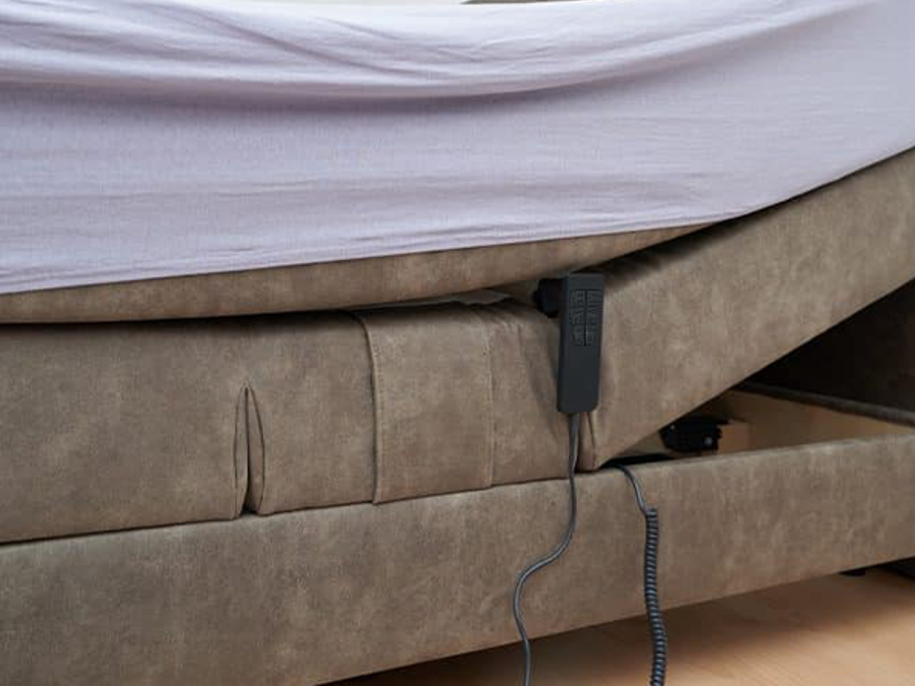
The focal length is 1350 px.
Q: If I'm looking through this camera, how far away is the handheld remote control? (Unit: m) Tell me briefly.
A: In this image, the depth of the handheld remote control is roughly 1.48 m.
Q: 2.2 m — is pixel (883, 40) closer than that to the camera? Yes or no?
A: Yes
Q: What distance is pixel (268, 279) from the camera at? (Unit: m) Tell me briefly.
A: The depth of pixel (268, 279) is 1.38 m.
